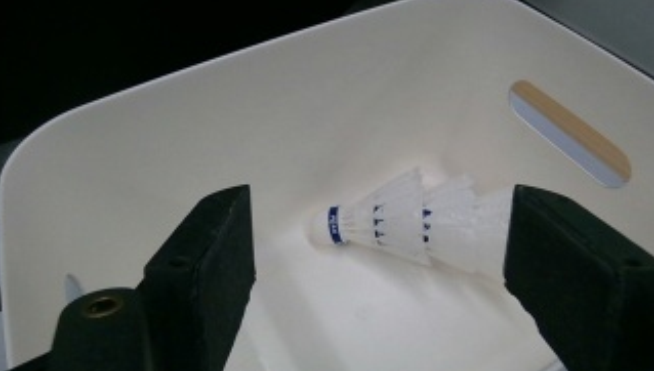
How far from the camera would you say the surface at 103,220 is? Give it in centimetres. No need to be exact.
about 22 cm
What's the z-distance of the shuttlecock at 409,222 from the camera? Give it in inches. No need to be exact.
about 11 in
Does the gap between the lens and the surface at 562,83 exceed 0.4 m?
no
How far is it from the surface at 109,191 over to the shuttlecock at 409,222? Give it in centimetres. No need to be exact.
about 17 cm
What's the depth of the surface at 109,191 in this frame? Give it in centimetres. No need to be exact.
about 22 cm
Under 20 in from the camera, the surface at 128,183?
yes
